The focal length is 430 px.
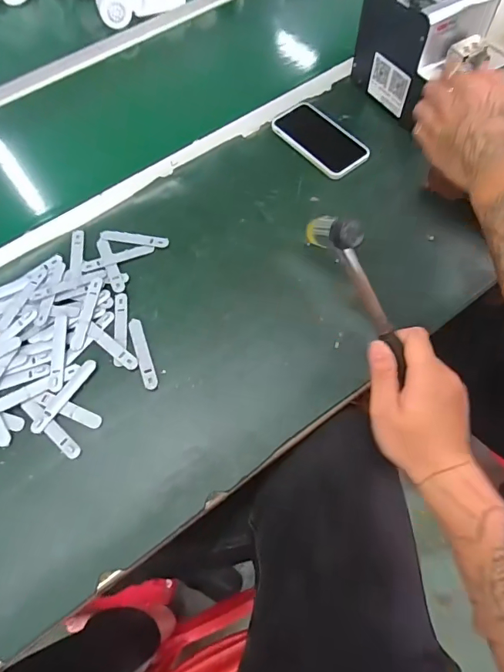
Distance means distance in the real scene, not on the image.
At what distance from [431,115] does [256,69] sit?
32.45 inches

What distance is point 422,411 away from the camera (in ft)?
1.196

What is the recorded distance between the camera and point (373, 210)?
1.937ft

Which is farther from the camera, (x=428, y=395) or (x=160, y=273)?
(x=160, y=273)

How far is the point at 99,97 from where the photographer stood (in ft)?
3.190

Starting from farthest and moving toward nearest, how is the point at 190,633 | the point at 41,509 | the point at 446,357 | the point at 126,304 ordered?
1. the point at 190,633
2. the point at 446,357
3. the point at 126,304
4. the point at 41,509

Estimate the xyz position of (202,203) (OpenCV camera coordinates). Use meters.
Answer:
(-0.069, -0.185, 0.596)

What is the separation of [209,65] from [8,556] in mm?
1102

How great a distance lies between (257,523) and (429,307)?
0.321m

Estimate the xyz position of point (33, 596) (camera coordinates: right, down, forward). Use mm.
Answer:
(-198, 237, 390)

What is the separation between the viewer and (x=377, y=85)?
0.648m

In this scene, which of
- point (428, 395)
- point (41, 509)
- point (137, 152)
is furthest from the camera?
point (137, 152)

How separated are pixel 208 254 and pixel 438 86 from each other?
1.056 ft

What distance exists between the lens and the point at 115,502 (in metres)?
0.425

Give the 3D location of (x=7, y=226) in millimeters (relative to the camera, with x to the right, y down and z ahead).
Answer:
(-503, -224, 882)

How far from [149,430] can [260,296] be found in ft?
0.679

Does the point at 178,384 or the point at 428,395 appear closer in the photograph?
the point at 428,395

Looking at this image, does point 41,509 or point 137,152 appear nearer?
point 41,509

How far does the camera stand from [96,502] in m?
0.427

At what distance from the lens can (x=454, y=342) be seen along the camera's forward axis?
64.2cm

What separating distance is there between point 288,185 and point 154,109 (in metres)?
0.646

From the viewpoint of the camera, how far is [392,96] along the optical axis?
634mm

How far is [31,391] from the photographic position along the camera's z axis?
480 mm
